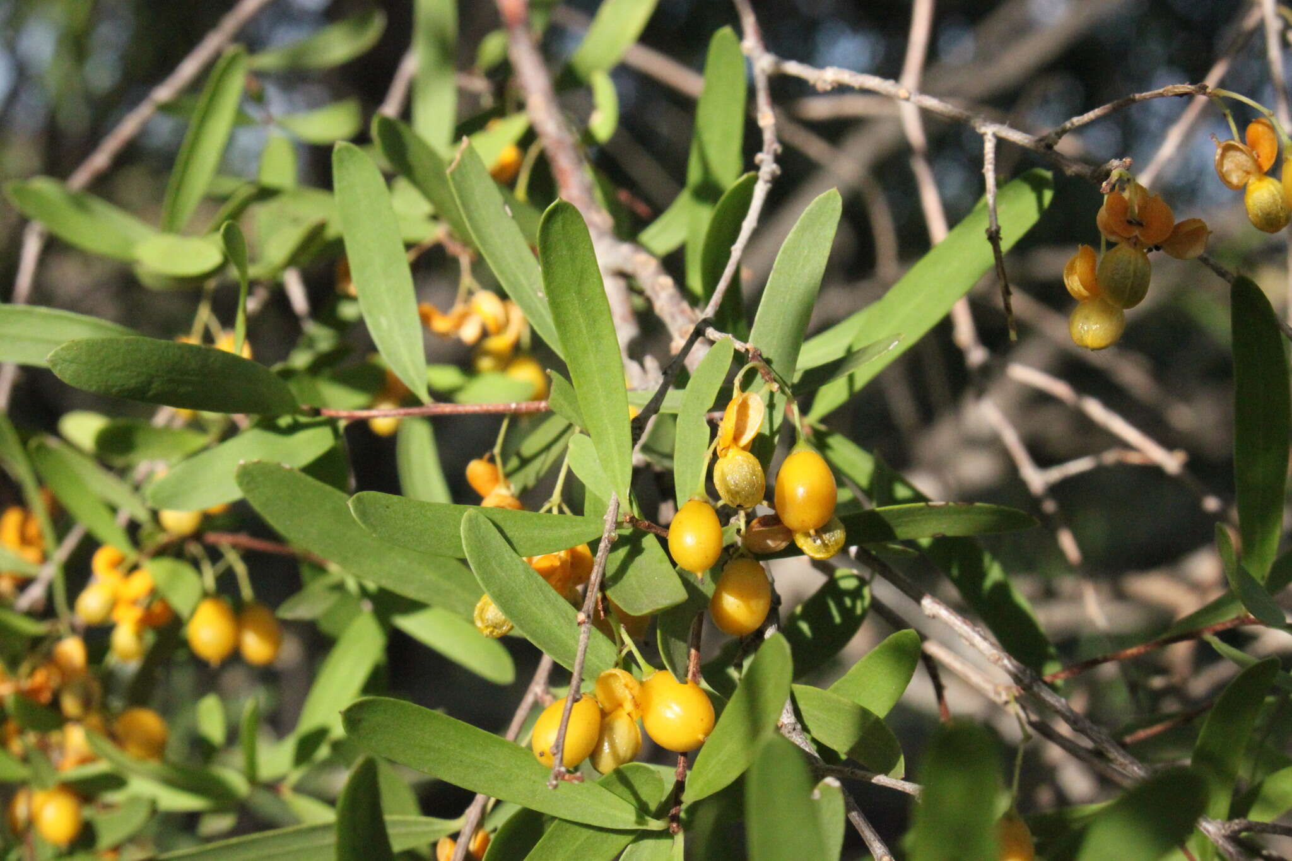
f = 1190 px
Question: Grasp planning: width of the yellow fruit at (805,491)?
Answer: 0.9 centimeters

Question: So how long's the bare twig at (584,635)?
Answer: 4.5 centimeters

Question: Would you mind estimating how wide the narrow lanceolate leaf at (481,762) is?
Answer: 1.0 centimeters

